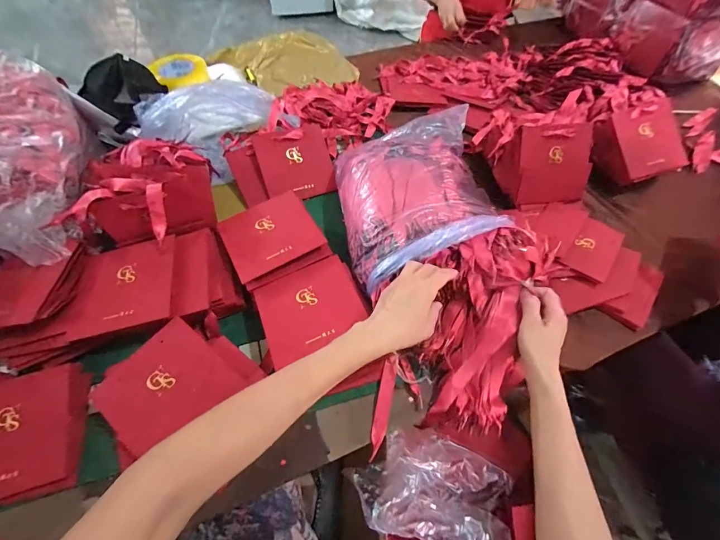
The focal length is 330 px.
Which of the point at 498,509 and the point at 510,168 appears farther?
the point at 498,509

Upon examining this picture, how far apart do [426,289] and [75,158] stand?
1.761 feet

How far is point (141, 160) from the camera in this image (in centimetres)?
50.1

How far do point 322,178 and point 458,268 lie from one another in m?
0.350

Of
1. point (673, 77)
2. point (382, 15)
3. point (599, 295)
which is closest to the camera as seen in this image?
point (599, 295)

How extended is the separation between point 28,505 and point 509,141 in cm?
90.6

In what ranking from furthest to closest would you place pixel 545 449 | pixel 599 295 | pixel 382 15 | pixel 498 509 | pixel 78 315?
1. pixel 382 15
2. pixel 498 509
3. pixel 599 295
4. pixel 78 315
5. pixel 545 449

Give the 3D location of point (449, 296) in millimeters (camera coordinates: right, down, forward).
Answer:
(123, 36, 458)

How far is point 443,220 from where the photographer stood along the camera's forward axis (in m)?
0.482

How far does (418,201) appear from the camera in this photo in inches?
19.78

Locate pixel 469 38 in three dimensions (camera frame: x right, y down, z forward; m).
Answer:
(0.328, -0.697, 1.001)

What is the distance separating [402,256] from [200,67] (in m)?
0.695

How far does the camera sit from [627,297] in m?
0.558

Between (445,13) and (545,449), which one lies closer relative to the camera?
(545,449)

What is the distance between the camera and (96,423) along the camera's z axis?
1.437ft

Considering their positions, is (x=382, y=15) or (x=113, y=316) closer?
(x=113, y=316)

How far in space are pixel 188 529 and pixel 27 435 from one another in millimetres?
236

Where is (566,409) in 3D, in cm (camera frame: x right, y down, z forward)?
(24.1, 16.2, 38.9)

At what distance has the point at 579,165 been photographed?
2.040 feet

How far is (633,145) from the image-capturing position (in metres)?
0.661

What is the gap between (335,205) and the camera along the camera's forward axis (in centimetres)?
64.9

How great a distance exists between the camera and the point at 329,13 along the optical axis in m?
1.896

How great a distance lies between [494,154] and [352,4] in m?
1.697
